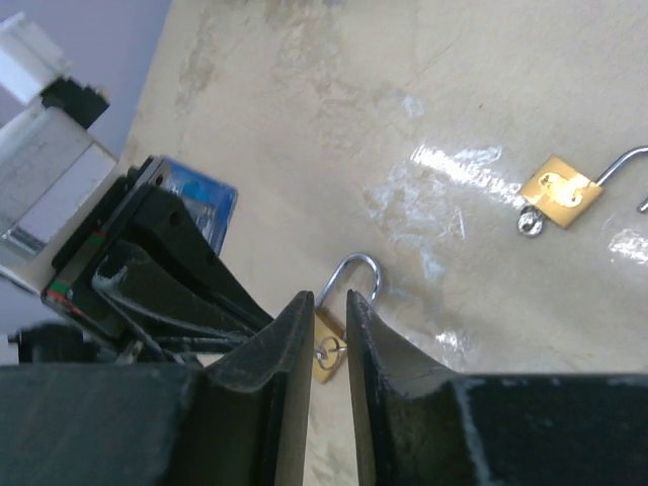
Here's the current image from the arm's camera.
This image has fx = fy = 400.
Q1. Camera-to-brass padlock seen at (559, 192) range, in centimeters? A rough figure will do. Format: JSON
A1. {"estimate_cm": 24}

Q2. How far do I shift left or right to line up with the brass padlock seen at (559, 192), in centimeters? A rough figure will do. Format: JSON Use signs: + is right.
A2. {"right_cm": 14}

